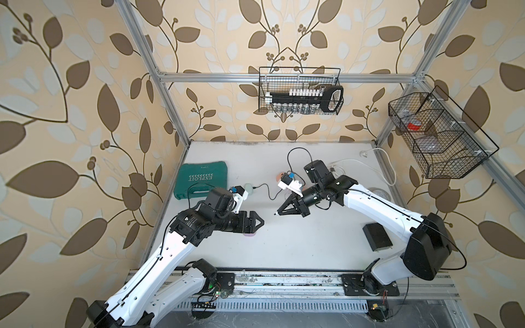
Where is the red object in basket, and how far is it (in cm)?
(414, 125), 81.1 cm
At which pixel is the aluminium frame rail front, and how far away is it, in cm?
(189, 295), 59.5 cm
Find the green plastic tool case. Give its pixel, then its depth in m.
(191, 181), 0.995 m
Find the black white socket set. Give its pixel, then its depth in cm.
(328, 98), 84.5 cm
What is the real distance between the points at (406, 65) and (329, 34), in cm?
39.2
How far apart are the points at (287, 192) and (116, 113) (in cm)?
77.7
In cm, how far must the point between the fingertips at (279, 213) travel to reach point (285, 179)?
13.1
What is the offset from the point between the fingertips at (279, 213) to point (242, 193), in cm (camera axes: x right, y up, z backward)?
-12.3, 7.3, 3.1
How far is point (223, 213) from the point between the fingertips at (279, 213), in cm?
22.0
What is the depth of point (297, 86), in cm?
94.9
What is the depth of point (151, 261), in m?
0.437
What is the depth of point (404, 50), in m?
0.856
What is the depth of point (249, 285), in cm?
75.9
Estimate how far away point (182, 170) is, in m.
1.036
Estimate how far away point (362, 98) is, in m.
1.030
